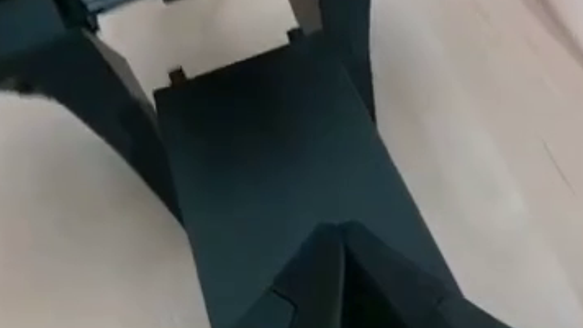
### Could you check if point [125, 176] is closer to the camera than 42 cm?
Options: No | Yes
Yes

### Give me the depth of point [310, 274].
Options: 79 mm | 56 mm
79 mm

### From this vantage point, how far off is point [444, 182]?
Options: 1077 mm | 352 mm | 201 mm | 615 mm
201 mm

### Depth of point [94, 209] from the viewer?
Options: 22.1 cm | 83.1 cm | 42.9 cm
22.1 cm

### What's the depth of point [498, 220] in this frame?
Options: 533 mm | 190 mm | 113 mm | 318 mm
190 mm

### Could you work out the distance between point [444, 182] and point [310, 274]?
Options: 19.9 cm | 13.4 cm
13.4 cm

